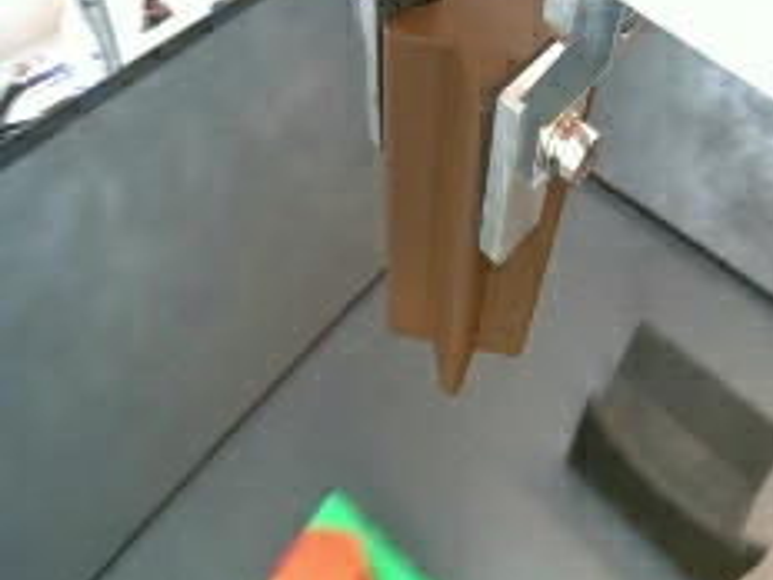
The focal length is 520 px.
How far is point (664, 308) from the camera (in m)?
0.478
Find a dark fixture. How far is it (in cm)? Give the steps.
Location: (684, 448)
Endpoints: (592, 397), (748, 517)
Apparent size = sqrt((748 - 592)^2 + (517 - 397)^2) = 197 px
Actual size ≈ 14.2 cm
Depth = focal length * actual size / apparent size = 520 * 14.2 / 197 = 37.5 cm
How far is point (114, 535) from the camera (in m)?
0.377
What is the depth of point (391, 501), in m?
0.397
